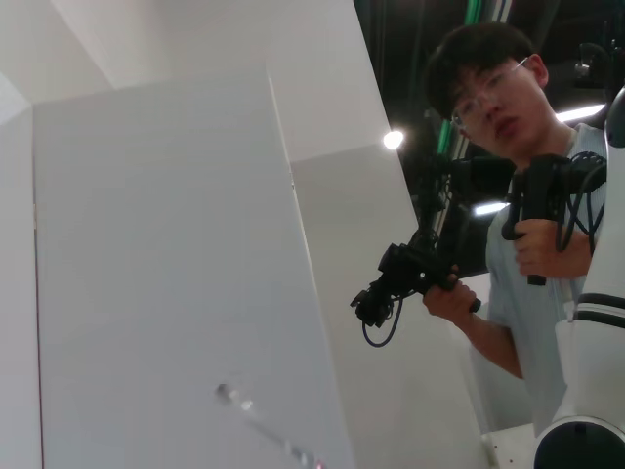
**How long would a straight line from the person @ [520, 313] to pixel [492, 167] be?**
0.38 meters

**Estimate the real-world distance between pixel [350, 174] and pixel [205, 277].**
1.28 meters

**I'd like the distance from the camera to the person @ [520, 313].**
1.12 meters

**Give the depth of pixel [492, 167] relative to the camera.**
1.36 meters

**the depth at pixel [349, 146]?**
2.12 meters

